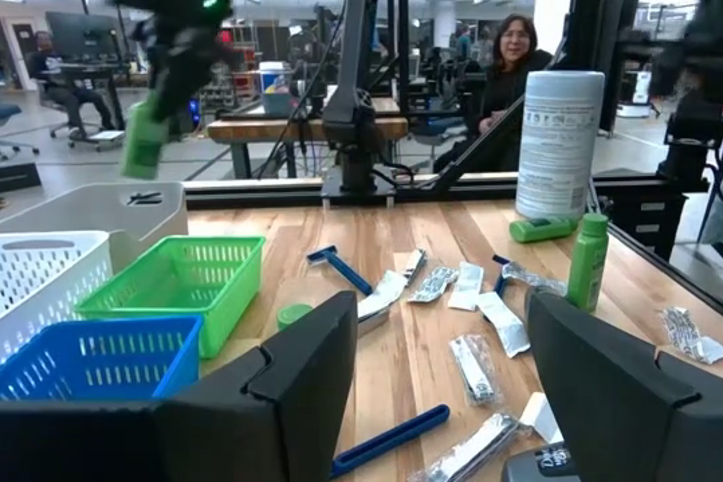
<question>lateral offset of the small green bottle at pixel <590, 245> from the gripper fingers? No need to be exact.</question>
<answer>16 centimeters to the right</answer>
<question>Is the gripper going to be short of the small green bottle at pixel <590, 245> even after moving 40 centimeters in the direction it points? (Y/N)</question>
<answer>N</answer>
